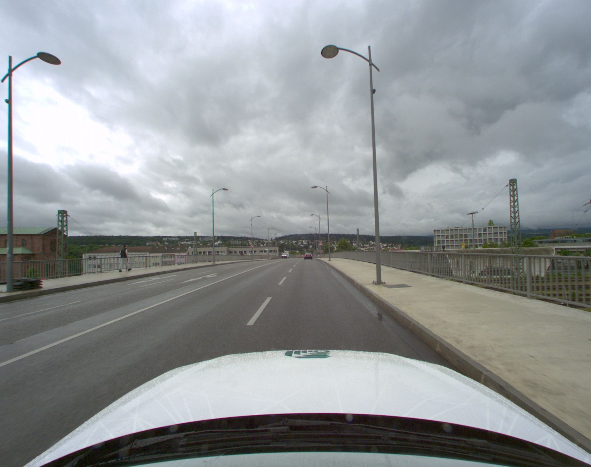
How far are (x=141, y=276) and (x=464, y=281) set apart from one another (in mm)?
17047

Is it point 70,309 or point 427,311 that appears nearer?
point 427,311

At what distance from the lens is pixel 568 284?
16.2ft

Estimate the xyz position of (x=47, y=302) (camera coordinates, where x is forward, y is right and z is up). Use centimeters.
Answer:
(905, -799, -222)

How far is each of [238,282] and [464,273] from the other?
29.1 feet

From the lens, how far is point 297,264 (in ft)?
83.6

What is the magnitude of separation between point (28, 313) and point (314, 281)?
941 cm

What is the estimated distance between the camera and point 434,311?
19.2 feet

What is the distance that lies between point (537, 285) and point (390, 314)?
3144 millimetres

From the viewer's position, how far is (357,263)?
70.3 ft

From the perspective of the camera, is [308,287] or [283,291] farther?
[308,287]

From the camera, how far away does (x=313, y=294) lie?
911 cm

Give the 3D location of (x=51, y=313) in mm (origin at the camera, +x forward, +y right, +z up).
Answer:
(7383, -6417, -2104)

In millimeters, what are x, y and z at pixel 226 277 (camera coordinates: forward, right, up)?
(14463, -3596, -2307)

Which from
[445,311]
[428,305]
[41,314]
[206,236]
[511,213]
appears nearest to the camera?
[445,311]

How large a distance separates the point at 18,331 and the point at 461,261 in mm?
11420

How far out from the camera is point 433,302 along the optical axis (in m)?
6.61

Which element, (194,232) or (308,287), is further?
(194,232)

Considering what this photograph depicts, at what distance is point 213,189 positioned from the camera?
3261 cm

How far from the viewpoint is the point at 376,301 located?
7.35 meters

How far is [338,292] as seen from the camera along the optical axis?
9.64m

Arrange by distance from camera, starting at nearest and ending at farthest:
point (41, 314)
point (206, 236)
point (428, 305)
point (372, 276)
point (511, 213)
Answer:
point (428, 305) < point (41, 314) < point (372, 276) < point (511, 213) < point (206, 236)

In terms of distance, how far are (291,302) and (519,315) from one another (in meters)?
5.27
